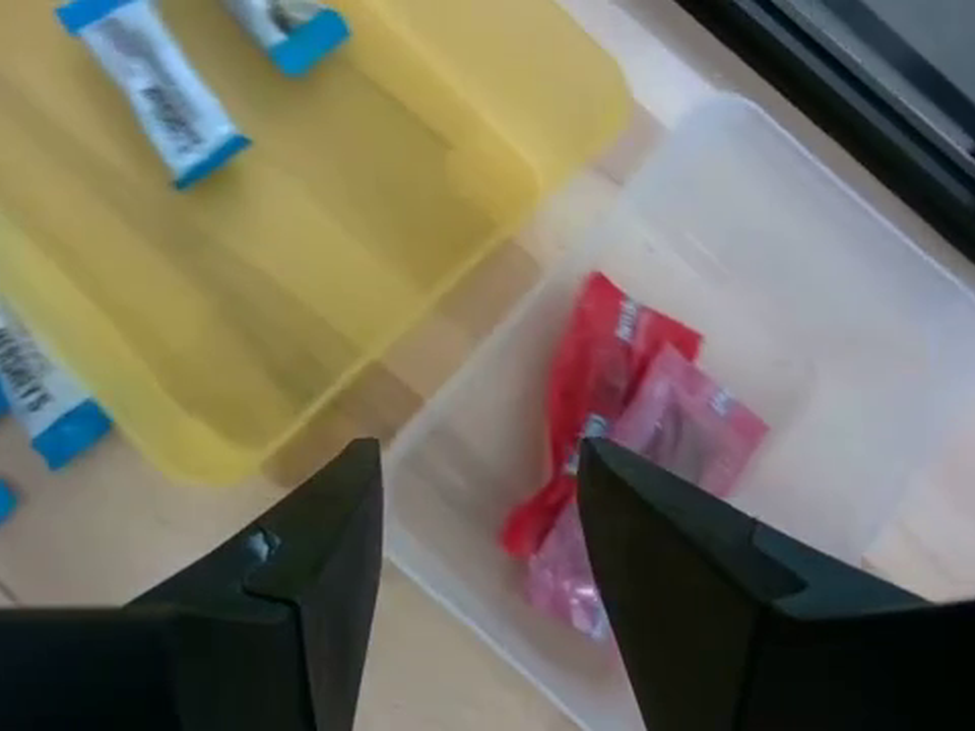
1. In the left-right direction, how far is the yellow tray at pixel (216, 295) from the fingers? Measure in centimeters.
9.2 cm left
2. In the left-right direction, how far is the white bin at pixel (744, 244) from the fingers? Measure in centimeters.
12.0 cm right
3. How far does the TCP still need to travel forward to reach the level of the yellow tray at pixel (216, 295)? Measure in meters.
Around 0.146 m
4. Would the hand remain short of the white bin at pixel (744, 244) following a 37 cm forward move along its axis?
No
